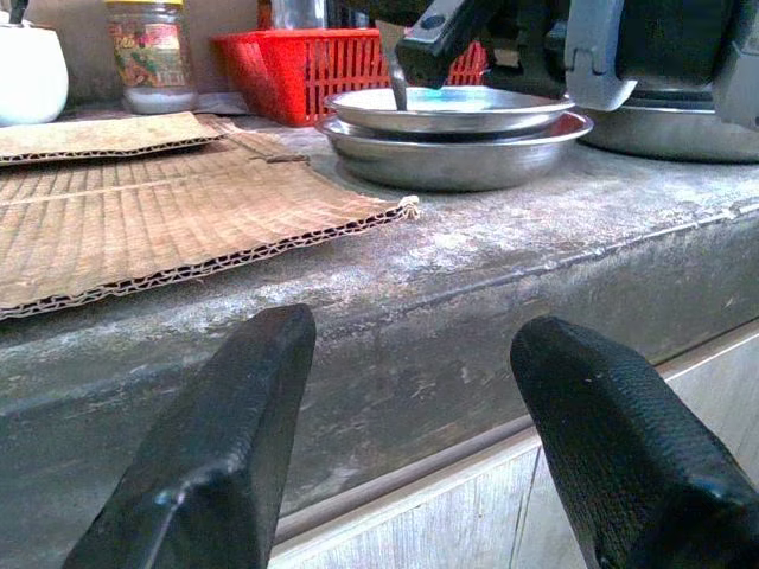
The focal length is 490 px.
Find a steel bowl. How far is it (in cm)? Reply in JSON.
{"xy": [499, 162], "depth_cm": 24.0}
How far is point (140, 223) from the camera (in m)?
0.20
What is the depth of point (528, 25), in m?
0.17
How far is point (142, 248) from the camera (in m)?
0.17
